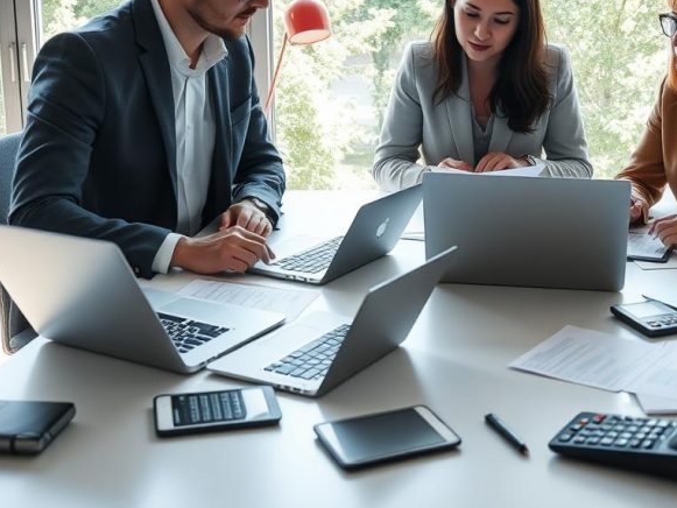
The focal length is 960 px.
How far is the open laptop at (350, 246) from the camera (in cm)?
174.2
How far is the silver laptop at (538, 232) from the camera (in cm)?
162.6
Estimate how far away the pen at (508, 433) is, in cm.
113.1
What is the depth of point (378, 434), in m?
1.115
